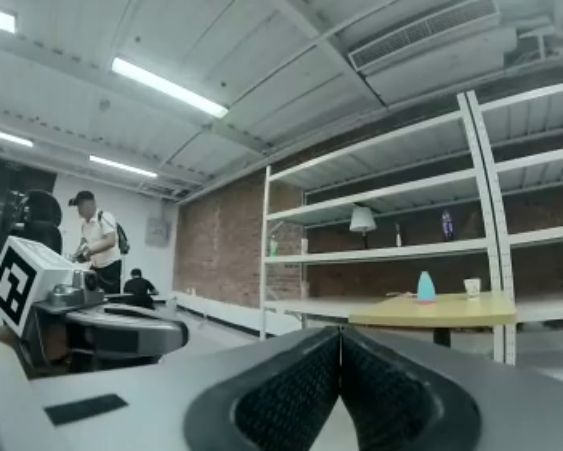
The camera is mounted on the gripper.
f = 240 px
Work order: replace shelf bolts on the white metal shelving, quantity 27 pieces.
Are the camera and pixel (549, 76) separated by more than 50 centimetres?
yes
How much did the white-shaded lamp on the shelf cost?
Can't tell from the photo.
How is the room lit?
By bright strip lights on the ceiling.
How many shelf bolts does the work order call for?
The work order calls for 27 pieces.
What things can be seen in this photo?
Shelves, a lamp, bottles, a table, two people, gripper fingers, ceiling lights and a brick wall.
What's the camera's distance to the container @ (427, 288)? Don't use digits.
ninety-two centimetres
